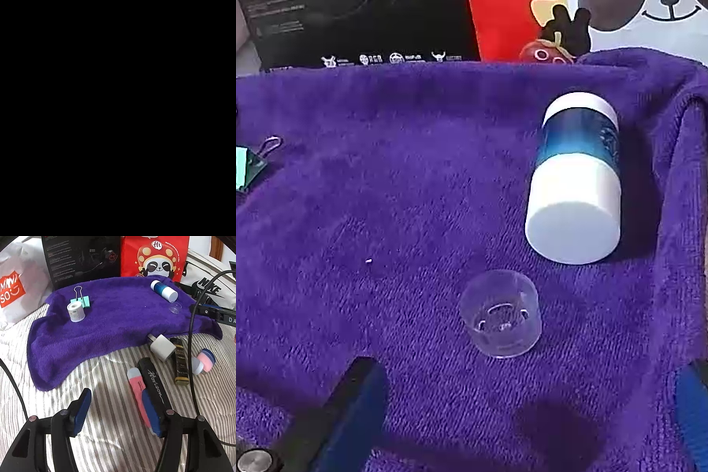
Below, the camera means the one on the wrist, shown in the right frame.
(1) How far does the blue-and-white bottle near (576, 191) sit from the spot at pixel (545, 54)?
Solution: 0.12 meters
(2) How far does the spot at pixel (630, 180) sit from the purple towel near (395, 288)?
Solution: 0.11 meters
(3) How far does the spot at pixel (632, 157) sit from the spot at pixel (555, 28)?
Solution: 0.08 meters
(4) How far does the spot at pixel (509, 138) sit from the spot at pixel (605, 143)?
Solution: 0.07 meters
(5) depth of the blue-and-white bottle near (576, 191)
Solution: 0.17 meters
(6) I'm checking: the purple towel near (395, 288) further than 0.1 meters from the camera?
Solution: Yes
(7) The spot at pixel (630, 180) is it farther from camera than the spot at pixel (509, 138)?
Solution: No
